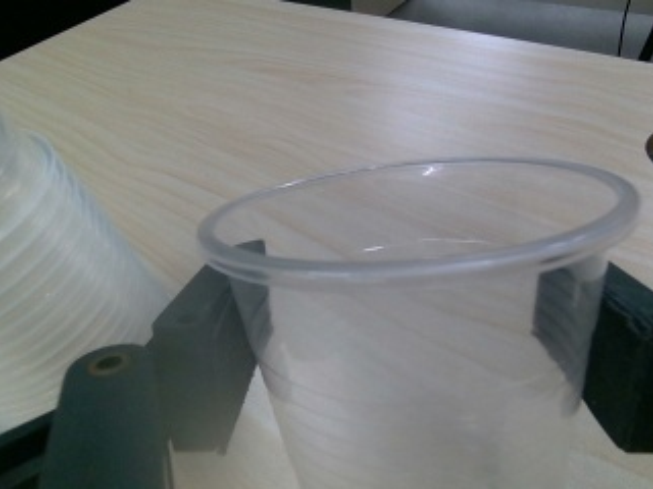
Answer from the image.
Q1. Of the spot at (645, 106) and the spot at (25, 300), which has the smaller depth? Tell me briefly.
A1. Closer: the spot at (25, 300)

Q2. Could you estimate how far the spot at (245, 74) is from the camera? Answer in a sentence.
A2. I'd estimate 347 mm.

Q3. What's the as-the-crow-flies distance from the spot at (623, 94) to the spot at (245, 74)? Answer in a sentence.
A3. It's about 262 mm.

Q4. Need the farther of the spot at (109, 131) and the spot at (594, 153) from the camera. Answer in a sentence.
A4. The spot at (109, 131), it's more distant.

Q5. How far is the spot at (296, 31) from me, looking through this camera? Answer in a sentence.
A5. The camera is 387 mm from the spot at (296, 31).

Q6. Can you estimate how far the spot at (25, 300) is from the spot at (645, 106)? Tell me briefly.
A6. Close to 305 mm.

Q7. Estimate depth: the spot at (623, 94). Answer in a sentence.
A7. It's 253 mm away.

